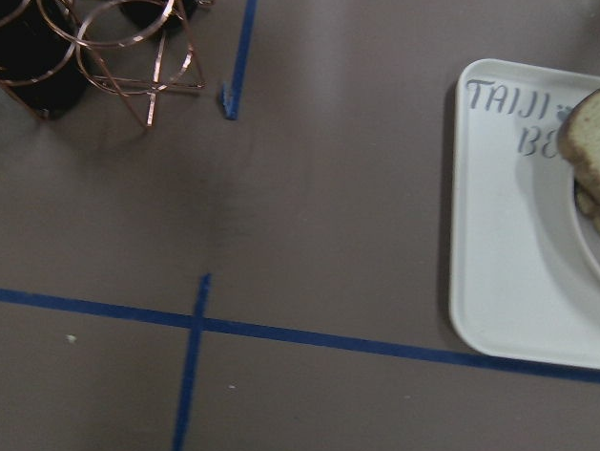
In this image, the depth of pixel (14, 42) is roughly 0.313 metres.
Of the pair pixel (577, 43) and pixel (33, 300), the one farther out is pixel (577, 43).
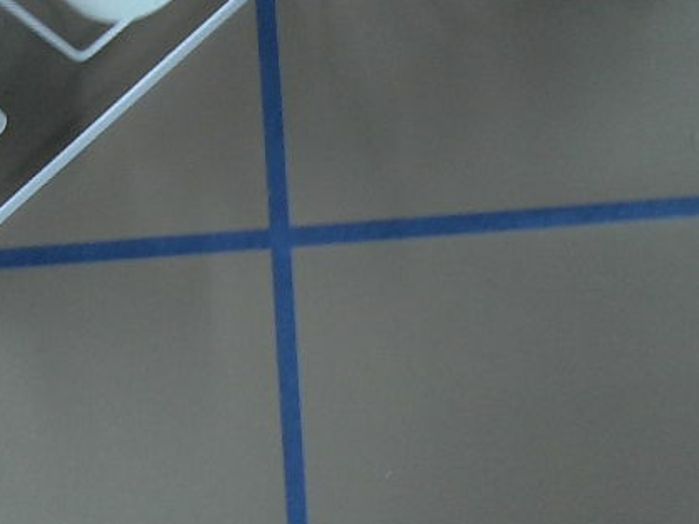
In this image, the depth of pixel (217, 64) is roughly 0.372 metres.
